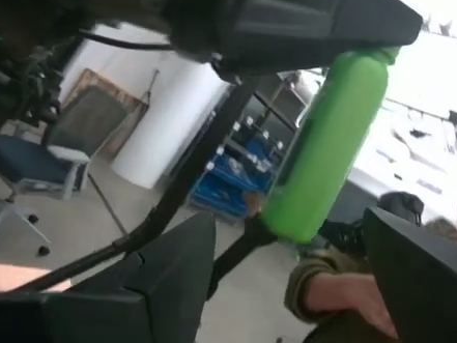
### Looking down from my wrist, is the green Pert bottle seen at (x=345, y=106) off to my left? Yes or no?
no

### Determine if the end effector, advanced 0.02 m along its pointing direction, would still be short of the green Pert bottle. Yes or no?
yes

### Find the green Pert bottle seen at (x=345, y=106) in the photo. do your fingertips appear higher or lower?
lower

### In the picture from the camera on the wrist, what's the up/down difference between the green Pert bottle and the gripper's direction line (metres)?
up 0.030 m

